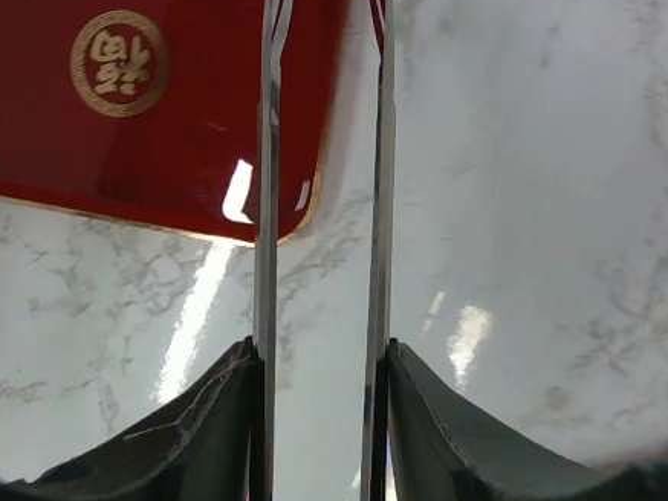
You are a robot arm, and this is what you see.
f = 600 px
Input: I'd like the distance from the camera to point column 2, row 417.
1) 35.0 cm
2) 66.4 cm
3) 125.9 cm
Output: 1
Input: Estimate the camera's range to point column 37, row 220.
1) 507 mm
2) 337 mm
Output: 2
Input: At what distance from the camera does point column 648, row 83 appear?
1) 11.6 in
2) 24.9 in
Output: 1
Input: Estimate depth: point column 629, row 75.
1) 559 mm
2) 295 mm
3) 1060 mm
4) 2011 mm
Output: 2
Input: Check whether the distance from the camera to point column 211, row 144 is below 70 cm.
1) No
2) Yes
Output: 2
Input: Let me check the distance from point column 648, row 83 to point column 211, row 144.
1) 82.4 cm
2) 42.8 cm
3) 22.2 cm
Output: 3
